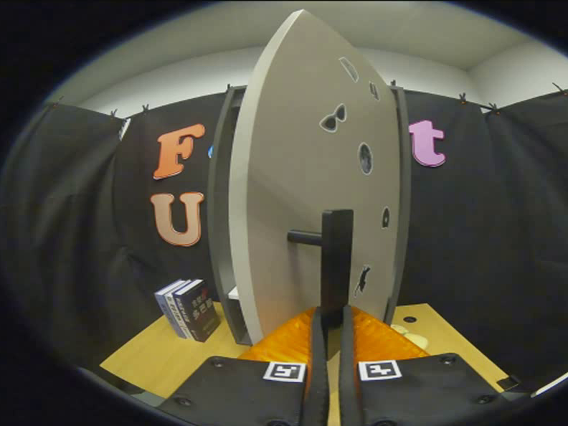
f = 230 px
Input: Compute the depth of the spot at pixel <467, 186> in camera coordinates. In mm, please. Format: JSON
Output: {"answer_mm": 868}
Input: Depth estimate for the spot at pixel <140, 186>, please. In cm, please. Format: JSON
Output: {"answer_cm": 103.1}
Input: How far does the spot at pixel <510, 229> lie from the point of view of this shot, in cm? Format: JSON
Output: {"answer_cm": 73.2}
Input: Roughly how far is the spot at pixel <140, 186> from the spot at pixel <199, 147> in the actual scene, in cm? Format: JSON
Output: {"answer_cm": 38.9}
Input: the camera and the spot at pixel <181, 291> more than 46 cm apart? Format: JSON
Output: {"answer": true}
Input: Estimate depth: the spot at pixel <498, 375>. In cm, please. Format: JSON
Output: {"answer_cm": 28.1}
